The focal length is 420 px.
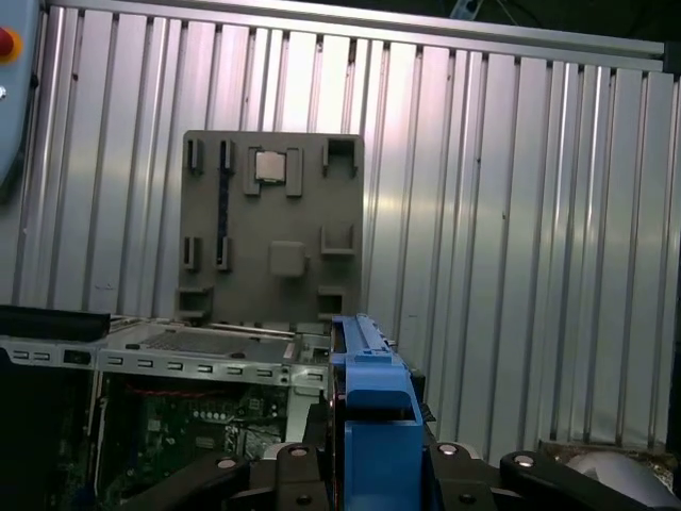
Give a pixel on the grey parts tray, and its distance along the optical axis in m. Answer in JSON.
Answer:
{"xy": [239, 228], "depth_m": 0.480}

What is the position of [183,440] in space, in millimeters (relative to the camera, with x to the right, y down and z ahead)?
(-170, 198, 461)

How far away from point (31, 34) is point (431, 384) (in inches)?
23.17

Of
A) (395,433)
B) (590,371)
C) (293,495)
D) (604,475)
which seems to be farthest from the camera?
(590,371)

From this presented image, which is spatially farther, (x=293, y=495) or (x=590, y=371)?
(x=590, y=371)

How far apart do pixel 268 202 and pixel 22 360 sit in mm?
271

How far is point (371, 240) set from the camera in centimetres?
49.6

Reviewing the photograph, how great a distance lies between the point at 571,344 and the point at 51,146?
65.5 cm

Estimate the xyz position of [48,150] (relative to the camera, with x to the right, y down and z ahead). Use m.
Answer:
(-0.335, -0.127, 0.483)

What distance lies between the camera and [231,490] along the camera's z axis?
101mm

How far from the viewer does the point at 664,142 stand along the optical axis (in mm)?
514

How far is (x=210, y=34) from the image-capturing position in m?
0.495

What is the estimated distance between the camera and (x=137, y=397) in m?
0.452

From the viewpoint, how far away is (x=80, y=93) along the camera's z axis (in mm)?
487

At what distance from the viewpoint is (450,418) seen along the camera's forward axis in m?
0.494

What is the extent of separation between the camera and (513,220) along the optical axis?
50.3 centimetres

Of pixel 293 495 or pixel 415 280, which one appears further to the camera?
pixel 415 280

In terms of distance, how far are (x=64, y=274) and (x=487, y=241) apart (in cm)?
49.4
